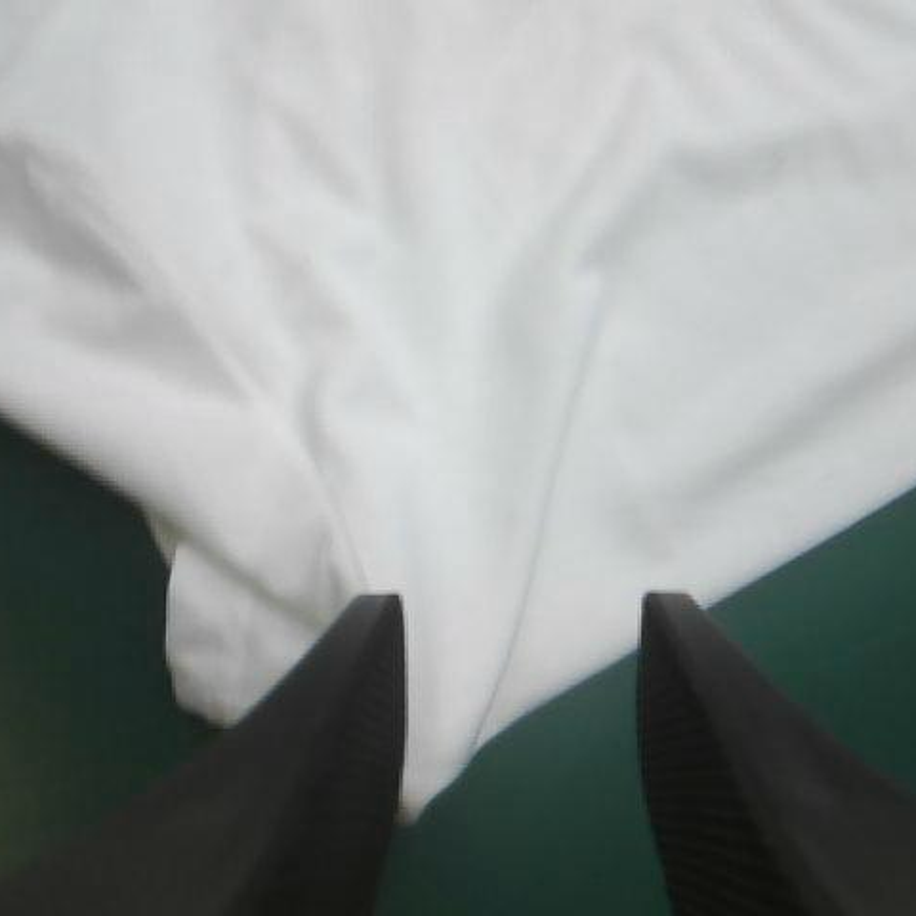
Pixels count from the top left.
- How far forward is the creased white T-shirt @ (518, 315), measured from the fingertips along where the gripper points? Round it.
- Close to 20 cm.
